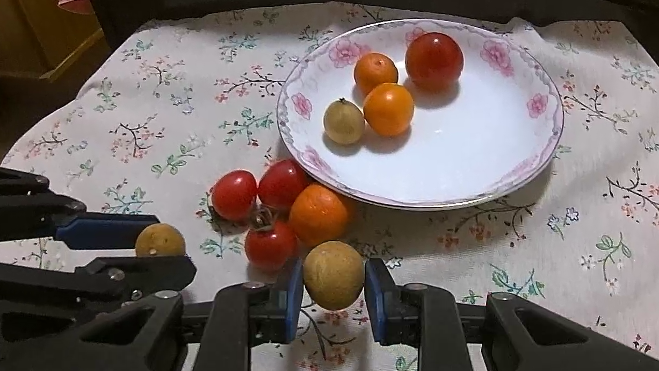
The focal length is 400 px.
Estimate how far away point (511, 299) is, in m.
0.088
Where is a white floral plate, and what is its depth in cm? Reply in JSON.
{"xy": [478, 141], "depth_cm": 24.3}
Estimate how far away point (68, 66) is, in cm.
73.7
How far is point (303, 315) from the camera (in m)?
0.195
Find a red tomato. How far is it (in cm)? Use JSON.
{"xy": [433, 56], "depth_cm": 25.8}
